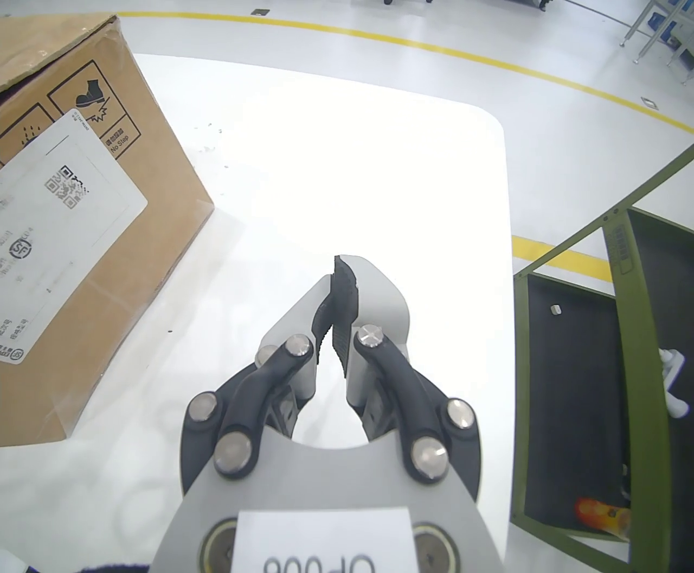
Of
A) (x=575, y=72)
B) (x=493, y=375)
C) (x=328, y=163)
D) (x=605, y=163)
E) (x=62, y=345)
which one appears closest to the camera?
(x=62, y=345)

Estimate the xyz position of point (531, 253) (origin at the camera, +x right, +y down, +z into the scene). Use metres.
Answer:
(0.769, -0.094, 0.987)

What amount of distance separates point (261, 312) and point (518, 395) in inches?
29.07

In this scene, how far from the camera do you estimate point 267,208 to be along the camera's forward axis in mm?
276

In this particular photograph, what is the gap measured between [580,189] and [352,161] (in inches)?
58.25

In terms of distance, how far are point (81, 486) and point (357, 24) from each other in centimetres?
253.4

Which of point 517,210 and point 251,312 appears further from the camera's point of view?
point 517,210

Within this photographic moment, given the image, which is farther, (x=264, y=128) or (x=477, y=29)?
(x=477, y=29)

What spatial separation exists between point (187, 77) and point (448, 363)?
1.680 feet

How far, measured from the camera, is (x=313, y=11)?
181.4 centimetres

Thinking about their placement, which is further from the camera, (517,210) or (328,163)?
(517,210)

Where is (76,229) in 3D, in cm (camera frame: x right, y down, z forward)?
(-15.6, -2.9, 15.1)

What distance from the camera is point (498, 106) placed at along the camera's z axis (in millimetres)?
1410

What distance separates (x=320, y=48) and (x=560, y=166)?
1.562 metres

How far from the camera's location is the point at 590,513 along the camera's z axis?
51.4 cm

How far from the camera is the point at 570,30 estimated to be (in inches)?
80.06

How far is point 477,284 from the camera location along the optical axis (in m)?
0.245

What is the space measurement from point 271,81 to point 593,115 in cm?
215.3

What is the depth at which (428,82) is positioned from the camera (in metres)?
1.472

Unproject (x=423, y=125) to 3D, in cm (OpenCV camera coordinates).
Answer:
(11.6, -20.2, 33.8)

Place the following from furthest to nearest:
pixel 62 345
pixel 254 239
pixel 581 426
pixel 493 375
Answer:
pixel 581 426 > pixel 254 239 > pixel 493 375 > pixel 62 345

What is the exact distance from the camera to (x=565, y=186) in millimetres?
1164

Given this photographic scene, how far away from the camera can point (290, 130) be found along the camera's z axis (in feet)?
1.073
